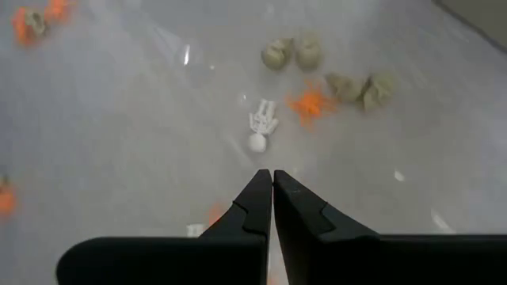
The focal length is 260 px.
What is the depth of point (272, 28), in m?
0.183
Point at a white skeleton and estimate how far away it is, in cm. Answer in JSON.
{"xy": [263, 122], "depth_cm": 17.8}
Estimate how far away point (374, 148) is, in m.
0.156
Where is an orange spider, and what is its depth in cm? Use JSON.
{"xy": [314, 103], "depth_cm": 16.8}
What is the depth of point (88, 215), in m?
0.214
